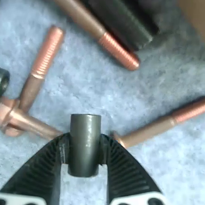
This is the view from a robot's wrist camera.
Q1. Judging by the image, how wide do you think the sleeve @ (85,126) is? Report lengths in cm.
A1. about 1.7 centimeters

Q2. Give me the range from the camera to the sleeve @ (85,126). Report lengths in cm.
A2. about 10.9 centimeters

